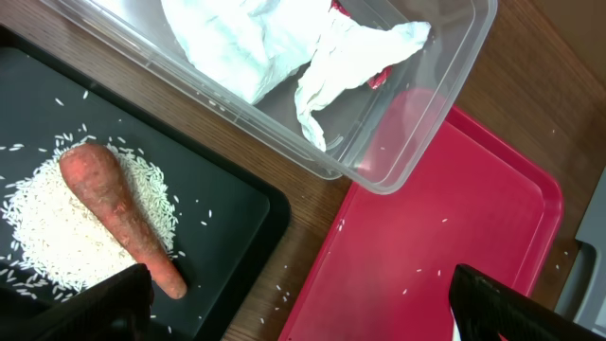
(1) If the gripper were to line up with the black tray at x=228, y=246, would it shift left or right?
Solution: Confirmed: left.
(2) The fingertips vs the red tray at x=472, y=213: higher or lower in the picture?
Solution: The fingertips are lower in the picture.
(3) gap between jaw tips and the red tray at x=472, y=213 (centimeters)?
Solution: 34.5 centimeters from the fingertips.
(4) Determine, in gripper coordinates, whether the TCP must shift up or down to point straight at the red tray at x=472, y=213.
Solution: Move down.
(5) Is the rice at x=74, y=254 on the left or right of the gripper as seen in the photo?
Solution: Easy: left.
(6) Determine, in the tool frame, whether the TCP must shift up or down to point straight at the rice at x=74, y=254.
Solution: Move the gripper down.
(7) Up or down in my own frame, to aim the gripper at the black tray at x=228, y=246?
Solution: Shift down.
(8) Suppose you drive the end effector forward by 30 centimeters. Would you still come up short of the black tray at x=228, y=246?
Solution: no
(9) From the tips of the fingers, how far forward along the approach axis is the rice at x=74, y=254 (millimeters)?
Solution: Roughly 121 millimeters.
